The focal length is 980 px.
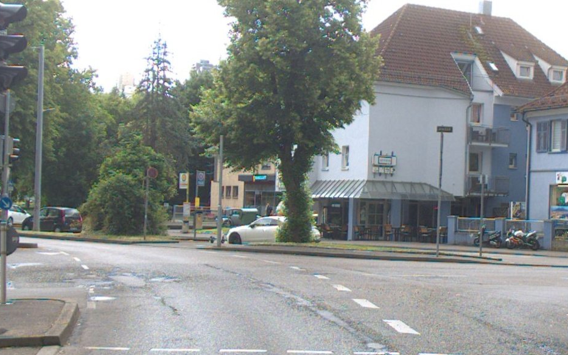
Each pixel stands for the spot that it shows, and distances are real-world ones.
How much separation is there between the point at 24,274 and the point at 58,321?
10.0m

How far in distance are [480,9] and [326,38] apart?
1345 inches

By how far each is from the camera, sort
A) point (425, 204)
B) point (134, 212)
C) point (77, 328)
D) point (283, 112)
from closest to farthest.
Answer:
1. point (77, 328)
2. point (283, 112)
3. point (134, 212)
4. point (425, 204)

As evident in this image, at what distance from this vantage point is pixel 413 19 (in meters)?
62.5

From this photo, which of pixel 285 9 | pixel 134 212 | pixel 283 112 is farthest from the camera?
pixel 134 212

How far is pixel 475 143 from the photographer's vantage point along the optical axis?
57861 mm

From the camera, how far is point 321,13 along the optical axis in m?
36.2

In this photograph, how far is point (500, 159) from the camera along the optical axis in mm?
60162

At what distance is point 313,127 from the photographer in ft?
129

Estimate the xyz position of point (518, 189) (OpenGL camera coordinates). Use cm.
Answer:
(1468, -68, -6068)

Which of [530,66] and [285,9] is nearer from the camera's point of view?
[285,9]

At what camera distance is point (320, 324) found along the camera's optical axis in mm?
12758

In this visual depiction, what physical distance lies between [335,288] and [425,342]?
7331 mm

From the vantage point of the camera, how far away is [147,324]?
1257cm

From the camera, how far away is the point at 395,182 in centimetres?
5683

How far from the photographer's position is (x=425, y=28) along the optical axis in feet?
204

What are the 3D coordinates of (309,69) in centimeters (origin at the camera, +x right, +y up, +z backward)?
(94, 374, -3571)

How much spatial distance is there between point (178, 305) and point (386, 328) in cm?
378

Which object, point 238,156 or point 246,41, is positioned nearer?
point 246,41

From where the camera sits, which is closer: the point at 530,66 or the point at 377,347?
the point at 377,347

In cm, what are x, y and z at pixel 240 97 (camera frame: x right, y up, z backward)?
(-155, 273, -3529)

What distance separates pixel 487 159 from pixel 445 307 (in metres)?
45.4

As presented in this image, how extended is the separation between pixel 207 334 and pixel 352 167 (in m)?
46.9
